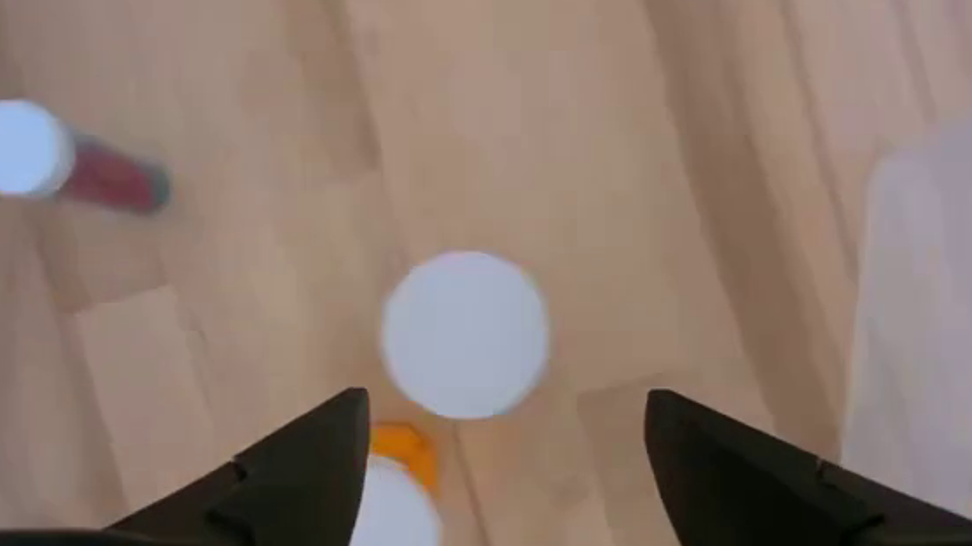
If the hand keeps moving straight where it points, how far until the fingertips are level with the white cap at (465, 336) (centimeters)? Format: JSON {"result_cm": 4.2}
